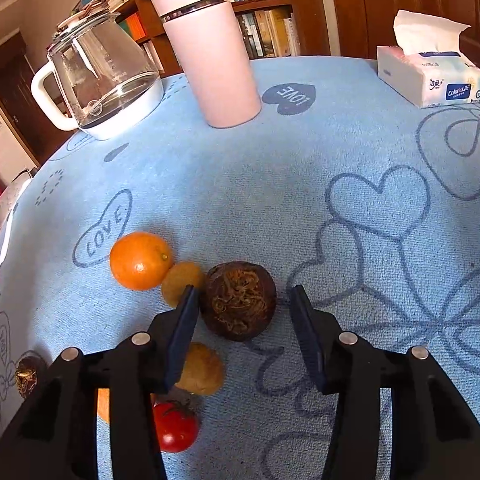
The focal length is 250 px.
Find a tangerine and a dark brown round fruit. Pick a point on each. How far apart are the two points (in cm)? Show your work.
Tangerine: at (140, 259), depth ≈ 13.3 cm
Dark brown round fruit: at (239, 297), depth ≈ 11.4 cm
Difference in the image plane ≈ 5.9 cm
Depth difference = 13.3 - 11.4 = 1.9 cm
Total distance = √(difference in the image plane² + depth difference²) = √(5.9² + 1.9²) = 6.2 cm
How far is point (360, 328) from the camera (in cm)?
10.7
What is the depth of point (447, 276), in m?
0.103
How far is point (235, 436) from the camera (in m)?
0.091
